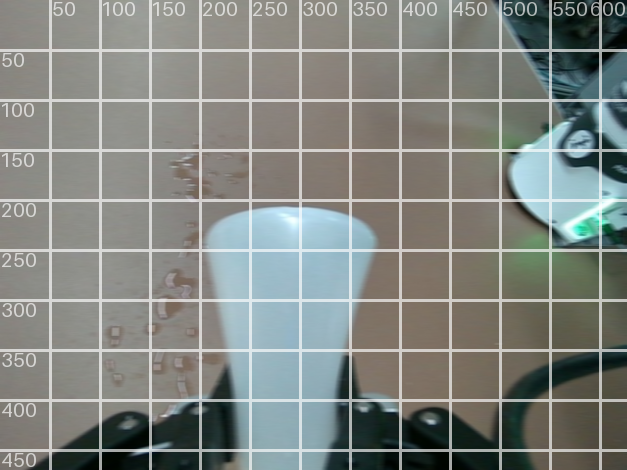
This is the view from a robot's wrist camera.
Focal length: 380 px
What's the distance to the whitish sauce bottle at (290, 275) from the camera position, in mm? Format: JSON {"answer_mm": 131}
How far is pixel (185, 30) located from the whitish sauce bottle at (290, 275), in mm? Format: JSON {"answer_mm": 572}
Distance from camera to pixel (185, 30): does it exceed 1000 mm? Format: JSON {"answer": false}
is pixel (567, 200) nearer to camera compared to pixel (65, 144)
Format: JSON {"answer": false}
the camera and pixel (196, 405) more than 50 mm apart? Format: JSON {"answer": true}
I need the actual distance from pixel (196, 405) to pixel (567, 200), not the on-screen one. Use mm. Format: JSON {"answer_mm": 592}
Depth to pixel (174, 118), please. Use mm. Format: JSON {"answer_mm": 479}
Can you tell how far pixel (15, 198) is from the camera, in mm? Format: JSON {"answer_mm": 373}
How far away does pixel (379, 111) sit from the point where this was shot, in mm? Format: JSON {"answer_mm": 608}
